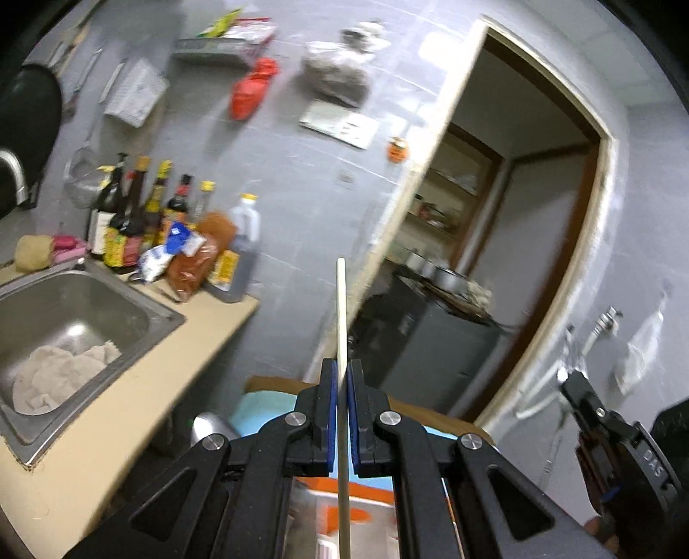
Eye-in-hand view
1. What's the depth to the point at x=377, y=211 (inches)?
Looks like 24.6 in.
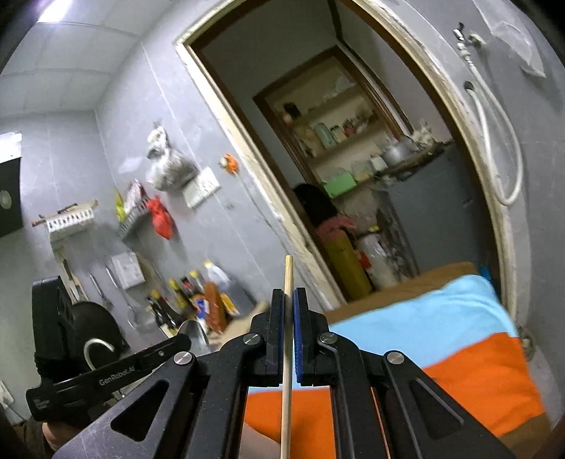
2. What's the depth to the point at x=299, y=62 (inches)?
Looks like 62.5 in.
